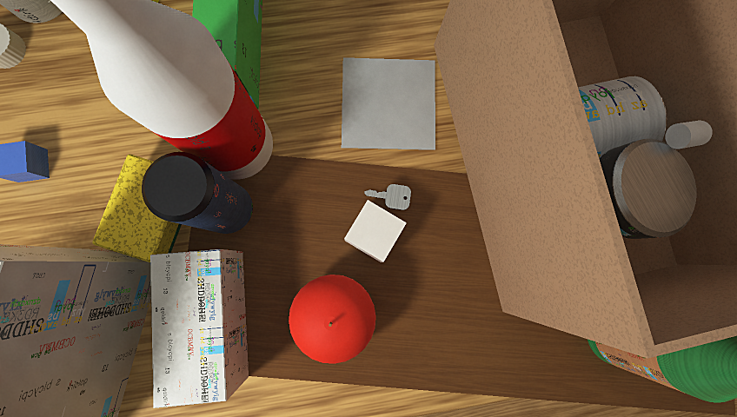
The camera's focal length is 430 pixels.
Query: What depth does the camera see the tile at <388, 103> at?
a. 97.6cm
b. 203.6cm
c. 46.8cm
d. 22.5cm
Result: c
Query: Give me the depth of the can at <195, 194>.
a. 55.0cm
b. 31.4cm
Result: b
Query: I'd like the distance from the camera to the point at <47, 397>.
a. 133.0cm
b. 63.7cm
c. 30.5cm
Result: c
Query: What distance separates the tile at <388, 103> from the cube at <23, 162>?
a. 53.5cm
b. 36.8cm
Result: b
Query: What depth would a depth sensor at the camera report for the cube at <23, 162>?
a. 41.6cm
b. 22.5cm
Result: a
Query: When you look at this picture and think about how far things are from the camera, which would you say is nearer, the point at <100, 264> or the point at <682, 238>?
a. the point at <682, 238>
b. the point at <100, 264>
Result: b
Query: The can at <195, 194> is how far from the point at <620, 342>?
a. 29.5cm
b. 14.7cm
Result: a
